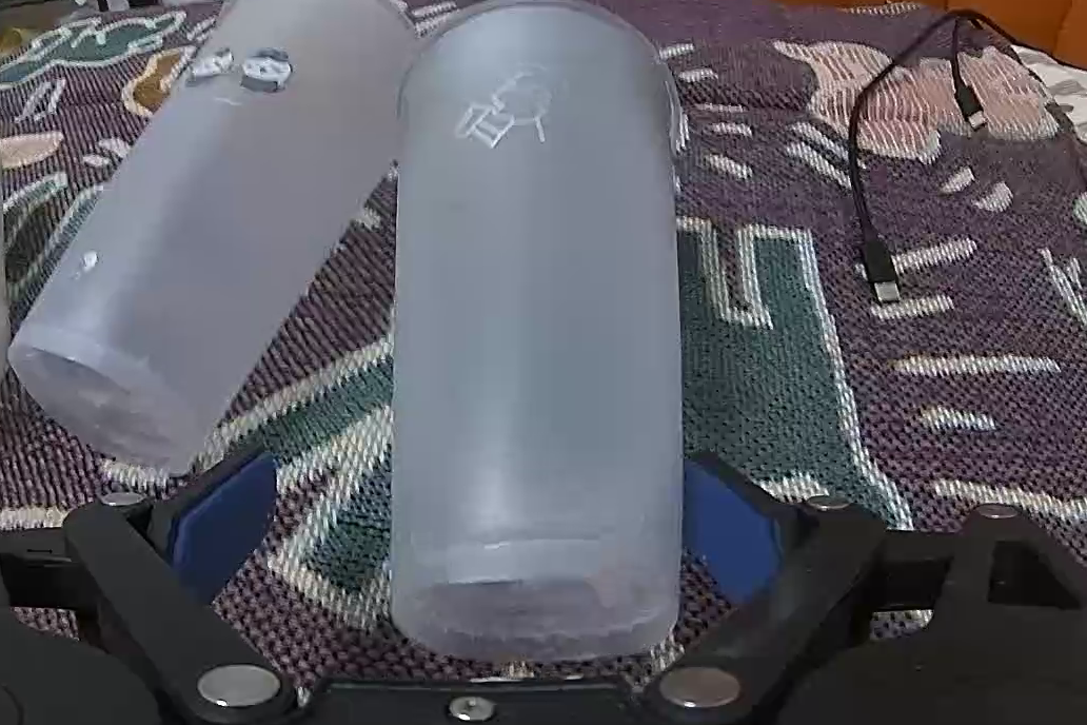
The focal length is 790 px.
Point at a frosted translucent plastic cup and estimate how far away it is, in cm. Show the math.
Position in the image: (534, 312)
Endpoints: (395, 327), (680, 333)
Size in pixels = √((680 − 395)² + (333 − 327)²) = 285 px
Physical size ≈ 5.1 cm
Depth = focal length × physical size / size in pixels = 790 × 5.1 / 285 = 14.1 cm
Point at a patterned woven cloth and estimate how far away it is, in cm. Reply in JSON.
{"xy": [924, 334], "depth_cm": 20.5}
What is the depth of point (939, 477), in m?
0.17
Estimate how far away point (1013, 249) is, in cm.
22.9
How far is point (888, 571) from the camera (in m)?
0.08
